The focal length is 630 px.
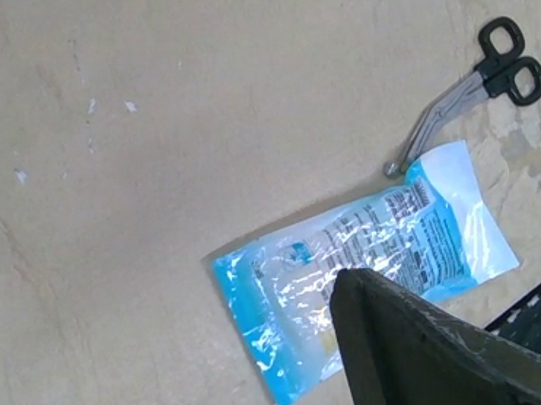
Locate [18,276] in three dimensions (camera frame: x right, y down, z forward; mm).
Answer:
(-132, 38, 314)

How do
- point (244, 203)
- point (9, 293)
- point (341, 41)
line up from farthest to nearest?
point (341, 41)
point (244, 203)
point (9, 293)

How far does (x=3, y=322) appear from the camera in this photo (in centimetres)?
31.0

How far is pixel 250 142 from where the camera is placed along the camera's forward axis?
0.369m

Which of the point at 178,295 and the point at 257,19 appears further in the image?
the point at 257,19

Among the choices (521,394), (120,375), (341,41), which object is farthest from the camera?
(341,41)

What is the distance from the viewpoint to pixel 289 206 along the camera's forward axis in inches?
14.82

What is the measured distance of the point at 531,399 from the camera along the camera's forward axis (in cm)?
8.2

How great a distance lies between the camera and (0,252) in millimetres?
311

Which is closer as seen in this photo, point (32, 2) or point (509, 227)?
point (32, 2)

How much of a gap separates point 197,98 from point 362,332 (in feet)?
0.787

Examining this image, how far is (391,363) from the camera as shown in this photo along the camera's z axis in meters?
0.130

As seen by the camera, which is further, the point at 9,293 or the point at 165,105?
the point at 165,105

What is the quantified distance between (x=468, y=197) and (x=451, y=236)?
1.09 inches

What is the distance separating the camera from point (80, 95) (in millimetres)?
332

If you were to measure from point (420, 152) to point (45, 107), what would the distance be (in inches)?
9.09

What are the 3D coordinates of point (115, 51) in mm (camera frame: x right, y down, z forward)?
(-87, -85, 341)

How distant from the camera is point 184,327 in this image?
1.140ft

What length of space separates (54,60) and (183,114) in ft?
0.253

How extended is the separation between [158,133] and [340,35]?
0.440 ft

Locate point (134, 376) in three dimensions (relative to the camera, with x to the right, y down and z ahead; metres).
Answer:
(-0.074, 0.094, 0.335)

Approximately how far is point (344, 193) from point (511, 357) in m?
0.293

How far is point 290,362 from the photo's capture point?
36.3cm
